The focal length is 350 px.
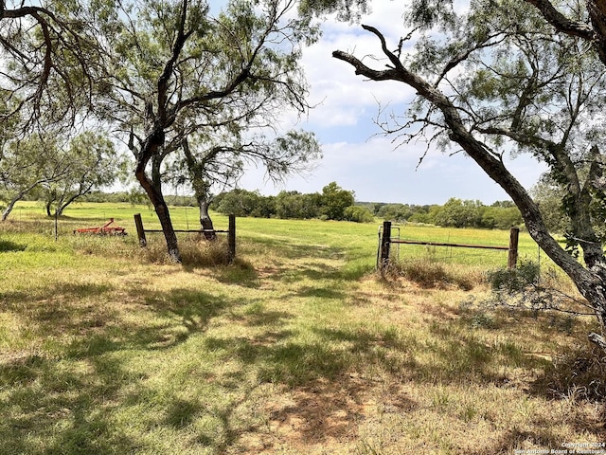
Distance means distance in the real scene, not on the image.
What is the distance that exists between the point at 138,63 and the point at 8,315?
339 inches

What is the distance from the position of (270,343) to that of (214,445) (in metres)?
2.33

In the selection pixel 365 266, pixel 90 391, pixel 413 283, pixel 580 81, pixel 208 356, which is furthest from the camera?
pixel 365 266

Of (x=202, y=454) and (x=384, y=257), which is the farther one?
(x=384, y=257)

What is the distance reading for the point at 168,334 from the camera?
215 inches

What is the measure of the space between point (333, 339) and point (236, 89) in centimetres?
935

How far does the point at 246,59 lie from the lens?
10.8 meters

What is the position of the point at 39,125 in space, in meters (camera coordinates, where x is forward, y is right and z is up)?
(6.60, -4.91, 1.89)

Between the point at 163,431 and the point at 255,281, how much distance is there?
667cm

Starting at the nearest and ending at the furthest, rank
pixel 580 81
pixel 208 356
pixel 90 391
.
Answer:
pixel 90 391
pixel 208 356
pixel 580 81

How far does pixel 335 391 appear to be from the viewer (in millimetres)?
3895

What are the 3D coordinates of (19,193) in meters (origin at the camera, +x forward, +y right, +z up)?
(22.56, -18.05, 2.14)

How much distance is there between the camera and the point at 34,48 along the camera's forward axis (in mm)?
6531

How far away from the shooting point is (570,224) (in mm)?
5070

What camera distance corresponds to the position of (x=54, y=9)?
7301 millimetres

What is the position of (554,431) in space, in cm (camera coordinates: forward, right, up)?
(297, 211, -171)

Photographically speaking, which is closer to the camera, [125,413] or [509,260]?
[125,413]

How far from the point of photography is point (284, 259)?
46.4ft

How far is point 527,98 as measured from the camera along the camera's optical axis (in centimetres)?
702

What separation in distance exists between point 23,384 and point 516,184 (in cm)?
583

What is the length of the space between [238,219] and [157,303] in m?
53.8

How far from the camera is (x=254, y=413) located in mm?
3428

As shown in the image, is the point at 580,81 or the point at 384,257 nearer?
the point at 580,81
